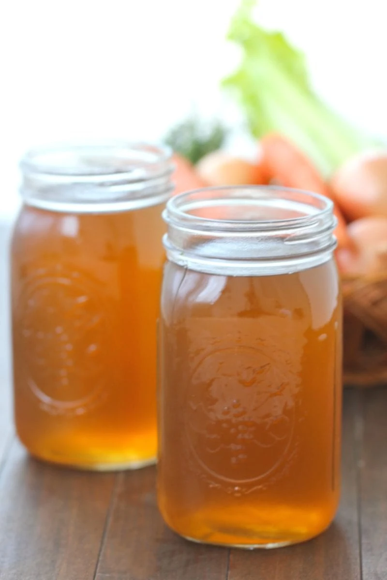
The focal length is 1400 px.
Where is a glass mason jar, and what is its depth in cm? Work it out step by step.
Position in the image: (250, 366)
Endpoints: (247, 546), (250, 189)
Size in the image = √((250 − 247)² + (546 − 189)²) = 357 px
Real size ≈ 18.1 cm
Depth = focal length × real size / size in the image = 1400 × 18.1 / 357 = 71.0 cm
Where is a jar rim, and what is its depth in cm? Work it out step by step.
Position in the image: (249, 229)
Endpoints: (168, 229), (333, 229)
Size in the image = 333 − 168 = 165 px
Real size ≈ 8.3 cm
Depth = focal length × real size / size in the image = 1400 × 8.3 / 165 = 70.4 cm
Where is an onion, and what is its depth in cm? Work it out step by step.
Position in the image: (229, 170)
Endpoints: (197, 165), (262, 176)
Size in the image = √((262 − 197)² + (176 − 165)²) = 66 px
Real size ≈ 4.8 cm
Depth = focal length × real size / size in the image = 1400 × 4.8 / 66 = 101.8 cm
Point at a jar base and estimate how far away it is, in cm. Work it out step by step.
Position in the image: (96, 465)
Endpoints: (27, 452), (155, 464)
Size in the image = √((155 − 27)² + (464 − 452)²) = 129 px
Real size ≈ 7.4 cm
Depth = focal length × real size / size in the image = 1400 × 7.4 / 129 = 80.3 cm
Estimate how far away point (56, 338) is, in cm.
78.7
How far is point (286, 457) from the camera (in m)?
0.709
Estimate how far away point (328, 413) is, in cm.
72.1
